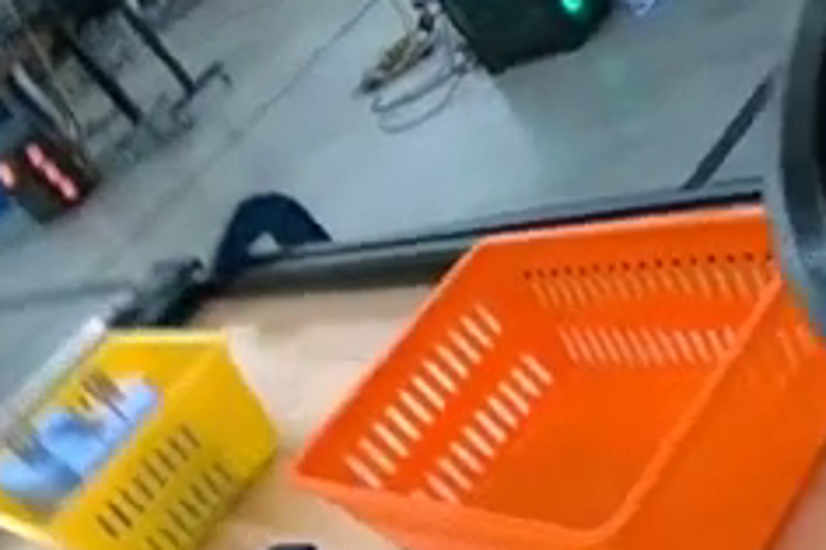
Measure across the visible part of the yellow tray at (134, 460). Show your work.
Actual size: about 10.3 cm
Edge pixels: (44, 545), (230, 359)
Apparent size = sqrt((230 - 44)^2 + (545 - 359)^2) = 263 px
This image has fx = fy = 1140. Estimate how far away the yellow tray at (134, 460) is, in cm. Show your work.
Depth = focal length * actual size / apparent size = 1140 * 10.3 / 263 = 44.6 cm
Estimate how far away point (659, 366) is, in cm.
36.8
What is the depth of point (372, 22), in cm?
451.5
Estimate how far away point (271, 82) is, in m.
4.57
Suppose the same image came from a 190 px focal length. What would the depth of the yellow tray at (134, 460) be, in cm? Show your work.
Depth = focal length * actual size / apparent size = 190 * 10.3 / 263 = 7.4 cm
